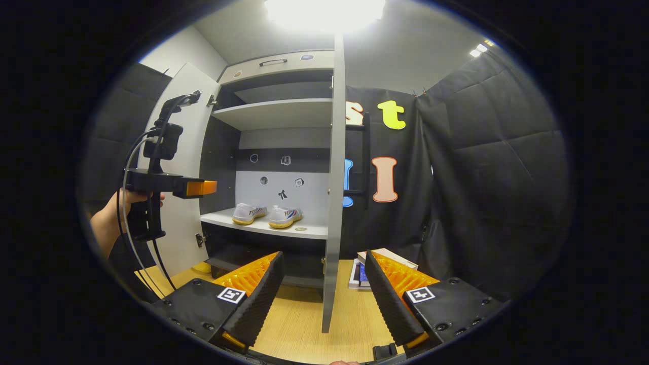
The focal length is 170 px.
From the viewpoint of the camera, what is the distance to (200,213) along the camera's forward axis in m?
0.477

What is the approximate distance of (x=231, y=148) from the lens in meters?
0.652

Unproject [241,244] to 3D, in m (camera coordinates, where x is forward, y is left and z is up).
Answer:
(0.621, 0.385, -0.299)

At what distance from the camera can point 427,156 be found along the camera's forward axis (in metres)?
0.929

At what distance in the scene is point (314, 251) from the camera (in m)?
0.654

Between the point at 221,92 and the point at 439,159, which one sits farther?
the point at 439,159

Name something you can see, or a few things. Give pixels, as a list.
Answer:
- wooden floor (303,324)

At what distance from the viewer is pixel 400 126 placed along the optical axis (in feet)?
3.169

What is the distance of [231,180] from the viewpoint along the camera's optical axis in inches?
26.98

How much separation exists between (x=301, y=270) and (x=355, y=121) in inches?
37.85

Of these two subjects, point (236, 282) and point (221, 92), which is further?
point (221, 92)

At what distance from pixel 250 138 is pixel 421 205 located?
1109 mm

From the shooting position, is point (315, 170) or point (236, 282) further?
point (315, 170)

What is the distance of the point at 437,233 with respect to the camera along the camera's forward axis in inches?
32.36

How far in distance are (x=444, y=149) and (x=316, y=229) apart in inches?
33.94

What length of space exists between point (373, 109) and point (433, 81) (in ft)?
2.079

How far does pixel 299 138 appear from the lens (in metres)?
0.704

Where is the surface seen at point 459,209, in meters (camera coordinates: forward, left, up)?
(0.633, -0.703, -0.135)
